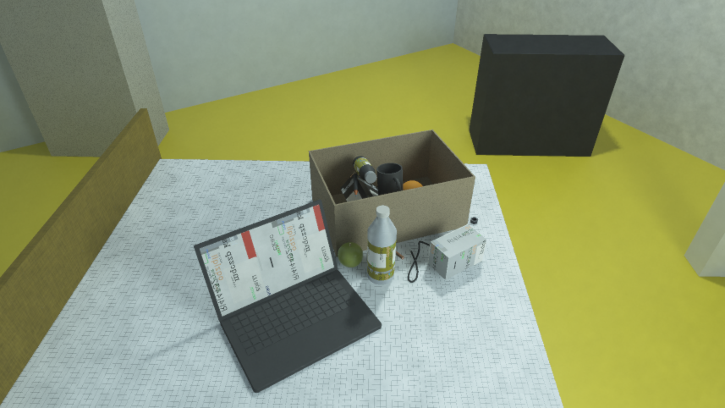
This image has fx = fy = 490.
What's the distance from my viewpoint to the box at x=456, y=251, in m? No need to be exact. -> Approximately 1.2 meters
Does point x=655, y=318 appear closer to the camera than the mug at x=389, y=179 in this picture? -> No
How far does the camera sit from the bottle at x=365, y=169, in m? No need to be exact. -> Approximately 1.3 meters
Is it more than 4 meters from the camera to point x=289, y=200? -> No
